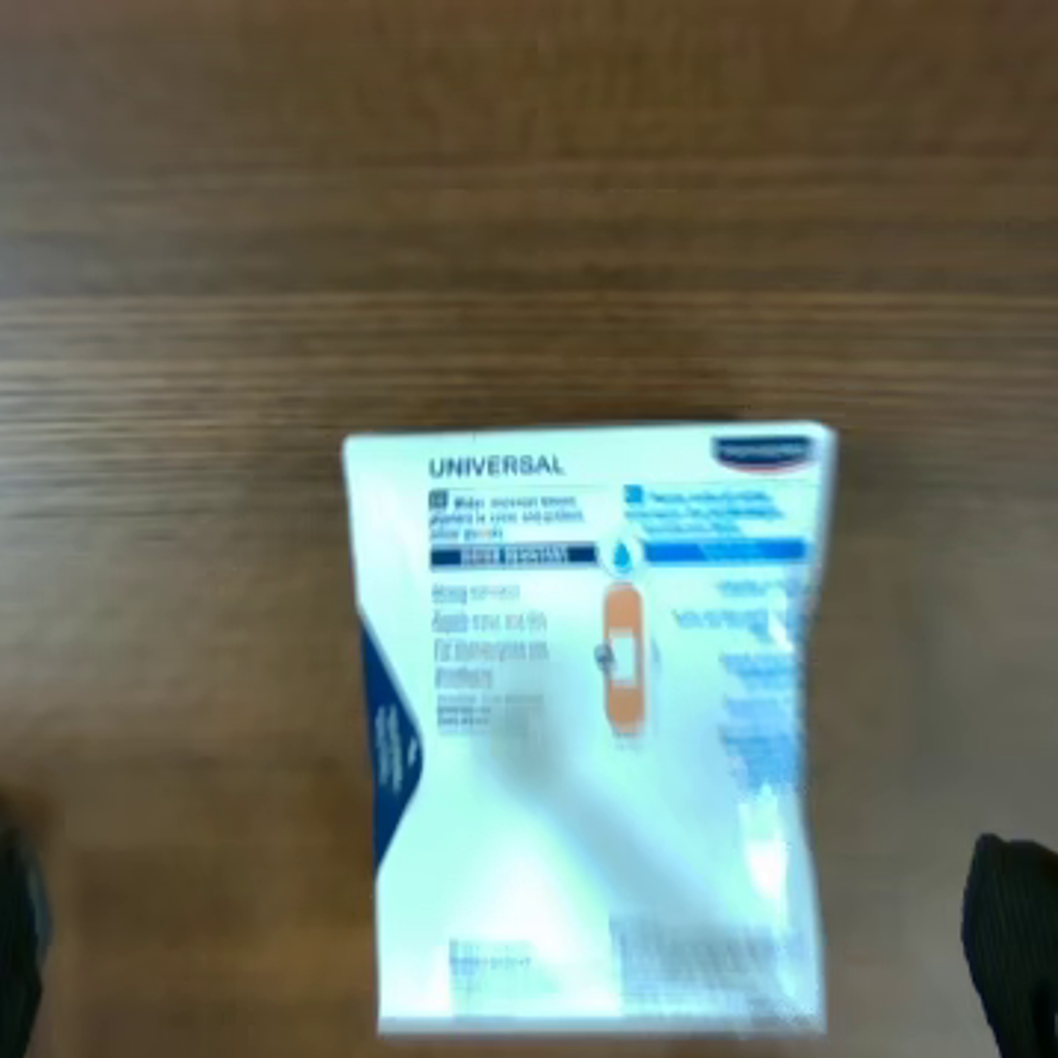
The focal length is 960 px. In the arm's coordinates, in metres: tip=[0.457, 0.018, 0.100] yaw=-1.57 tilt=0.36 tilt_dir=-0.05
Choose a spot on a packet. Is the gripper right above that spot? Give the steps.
Packet: at (586, 560)
Spot straight below the gripper: (523, 708)
Error right in the image ~ 0.011 m
Error up in the image ~ 0.025 m
Image right, in the arm's axes = (cos(yaw), sin(yaw)) = (cos(-1.57), sin(-1.57)) = (0.001, -1.000)
Image up, in the arm's axes = (-sin(yaw), cos(yaw)) = (1.000, 0.001)
Move = error right * image right + error up * image up = 0.011 * (0.001, -1.000) + 0.025 * (1.000, 0.001) = (0.025, -0.011) m
Target = tip + move = (0.457, 0.018) + (0.025, -0.011) = (0.482, 0.007) m
Distance to move = sqrt(0.025**2 + (-0.011)**2) = 0.027 m
Lined up (within 0.02 m)? 0.027 >= 0.02, so no
